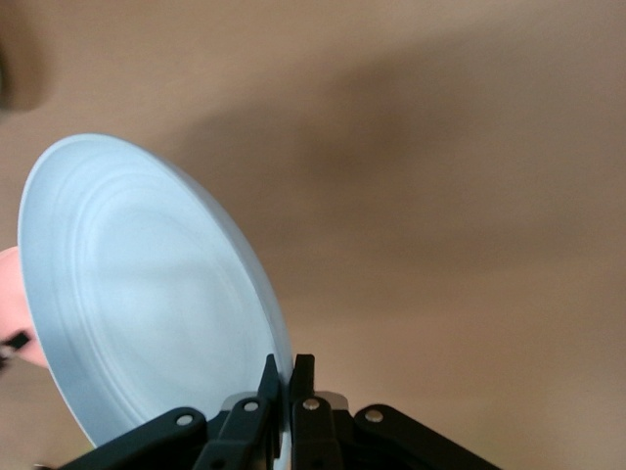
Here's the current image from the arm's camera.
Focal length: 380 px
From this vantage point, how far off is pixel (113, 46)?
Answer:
13.9 in
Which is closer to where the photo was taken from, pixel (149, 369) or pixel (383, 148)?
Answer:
pixel (149, 369)
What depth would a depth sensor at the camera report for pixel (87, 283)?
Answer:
8.7 in
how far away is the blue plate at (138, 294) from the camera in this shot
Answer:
8.3 in
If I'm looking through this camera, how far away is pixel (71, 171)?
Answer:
7.1 in
